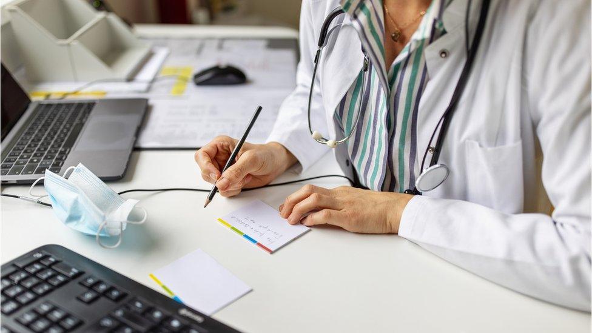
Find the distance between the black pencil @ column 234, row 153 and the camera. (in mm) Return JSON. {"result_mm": 1093}
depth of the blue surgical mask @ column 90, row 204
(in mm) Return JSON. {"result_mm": 964}
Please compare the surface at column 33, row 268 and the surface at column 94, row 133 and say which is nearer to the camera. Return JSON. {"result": "surface at column 33, row 268"}
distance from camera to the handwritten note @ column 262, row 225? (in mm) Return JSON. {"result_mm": 1014}
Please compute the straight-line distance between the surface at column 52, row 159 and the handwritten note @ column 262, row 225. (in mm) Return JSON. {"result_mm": 341}
